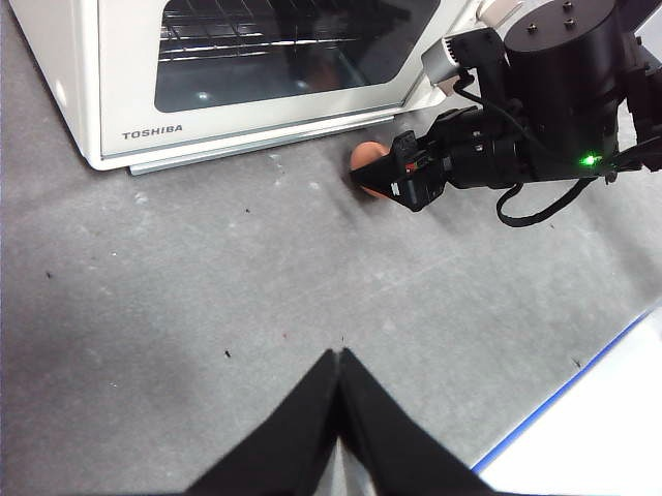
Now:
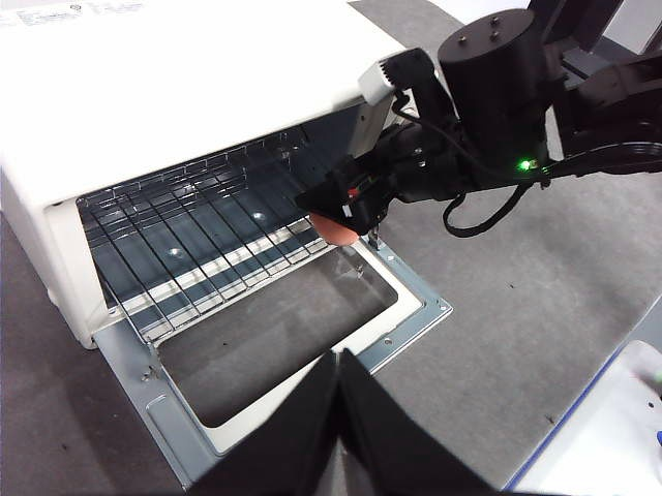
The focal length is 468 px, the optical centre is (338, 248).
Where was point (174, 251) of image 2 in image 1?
[204, 96]
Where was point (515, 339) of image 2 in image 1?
[550, 278]
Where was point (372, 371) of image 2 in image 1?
[405, 274]
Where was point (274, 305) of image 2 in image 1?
[305, 184]
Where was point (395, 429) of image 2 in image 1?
on the gripper
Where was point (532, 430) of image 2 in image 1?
[559, 369]
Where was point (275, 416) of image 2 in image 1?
on the gripper
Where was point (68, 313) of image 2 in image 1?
[82, 110]
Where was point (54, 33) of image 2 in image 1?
out of view
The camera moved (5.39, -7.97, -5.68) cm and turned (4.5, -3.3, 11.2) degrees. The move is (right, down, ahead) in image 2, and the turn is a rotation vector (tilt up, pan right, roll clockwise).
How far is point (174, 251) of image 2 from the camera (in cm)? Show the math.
In image 1: (204, 96)
Lens distortion: small
With the camera's turn undone = (204, 96) rotated by (-4.5, 3.3, -11.2) degrees = (213, 163)
Shift in y = 163 - 251 = -88 px
Pixels from centre = 163 - 248 = -85 px
Depth = (focal length * move down - pixels from centre * move ahead) / shift = (468 * (-7.97) - (-85) * (-5.68)) / (-88) = (-3729.96 - 482.8) / (-88) = -4212.76 / (-88) = 47.9 cm
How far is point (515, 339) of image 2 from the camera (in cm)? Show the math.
In image 1: (550, 278)
Lens distortion: small
With the camera's turn undone = (550, 278) rotated by (-4.5, 3.3, -11.2) degrees = (590, 270)
Shift in x = 590 - 515 = 75 px
Pixels from centre = 590 - 338 = 252 px
Depth = (focal length * move right - pixels from centre * move ahead) / shift = (468 * 5.39 - 252 * (-5.68)) / 75 = (2522.52 - (-1431.36)) / 75 = 3953.88 / 75 = 52.7 cm
